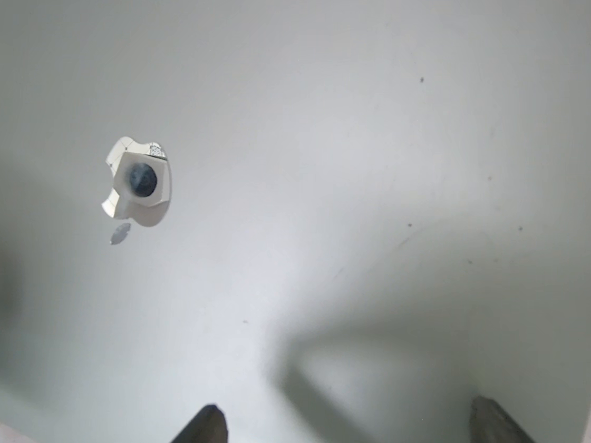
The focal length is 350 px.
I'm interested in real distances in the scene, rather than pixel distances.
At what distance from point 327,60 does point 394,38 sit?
2.1 cm

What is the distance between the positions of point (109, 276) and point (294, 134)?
85mm

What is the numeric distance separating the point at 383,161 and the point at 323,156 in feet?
0.062

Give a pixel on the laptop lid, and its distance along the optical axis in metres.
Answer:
[338, 133], 0.108 metres

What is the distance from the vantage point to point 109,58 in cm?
14.1

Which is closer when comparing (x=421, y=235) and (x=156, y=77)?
(x=421, y=235)

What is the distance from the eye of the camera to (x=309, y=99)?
4.41 inches

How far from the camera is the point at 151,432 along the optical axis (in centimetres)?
13.6

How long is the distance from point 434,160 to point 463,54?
0.029 metres

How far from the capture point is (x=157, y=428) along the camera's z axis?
13.5 cm

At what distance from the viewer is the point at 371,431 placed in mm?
108

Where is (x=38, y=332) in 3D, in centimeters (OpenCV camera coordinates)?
(-9.8, 4.0, 15.4)

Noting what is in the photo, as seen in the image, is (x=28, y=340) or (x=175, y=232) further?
(x=28, y=340)

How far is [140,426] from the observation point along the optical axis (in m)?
0.138

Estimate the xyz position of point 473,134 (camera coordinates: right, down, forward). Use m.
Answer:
(0.051, -0.023, 0.094)

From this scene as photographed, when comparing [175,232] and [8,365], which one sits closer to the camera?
[175,232]

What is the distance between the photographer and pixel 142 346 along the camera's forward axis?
136 mm

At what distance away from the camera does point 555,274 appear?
3.48 inches
